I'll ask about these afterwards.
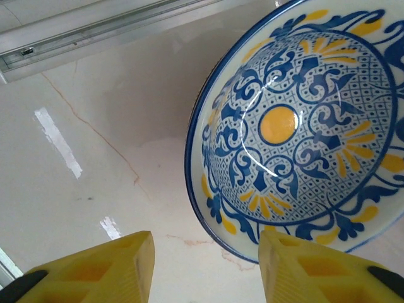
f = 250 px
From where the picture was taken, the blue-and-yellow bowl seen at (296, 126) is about 15cm away.
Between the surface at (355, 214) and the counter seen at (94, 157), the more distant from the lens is the counter seen at (94, 157).
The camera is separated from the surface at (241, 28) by 15cm.
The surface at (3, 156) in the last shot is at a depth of 15cm.
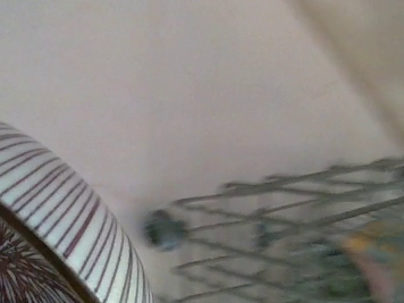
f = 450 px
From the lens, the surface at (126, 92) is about 37cm away.
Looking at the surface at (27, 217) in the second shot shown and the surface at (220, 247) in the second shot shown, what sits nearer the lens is the surface at (27, 217) in the second shot shown.
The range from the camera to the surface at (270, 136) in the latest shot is 50cm.
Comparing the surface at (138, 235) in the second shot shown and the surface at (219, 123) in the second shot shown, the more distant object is the surface at (219, 123) in the second shot shown.
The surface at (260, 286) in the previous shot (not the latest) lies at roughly 23cm from the camera.
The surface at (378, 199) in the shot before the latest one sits 13cm from the camera.
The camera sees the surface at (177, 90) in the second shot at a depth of 40cm.
